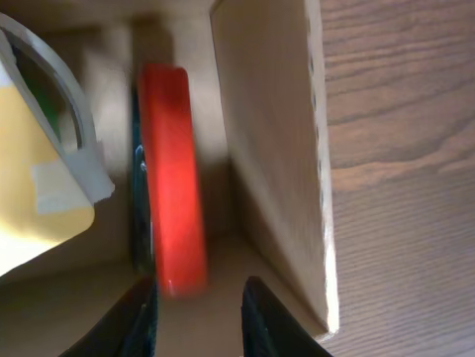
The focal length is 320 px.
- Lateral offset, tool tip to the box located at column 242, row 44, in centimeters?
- 2.0 centimeters to the right
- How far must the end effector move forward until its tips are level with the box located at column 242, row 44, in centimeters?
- 8.1 centimeters
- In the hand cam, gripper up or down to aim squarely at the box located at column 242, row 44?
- up
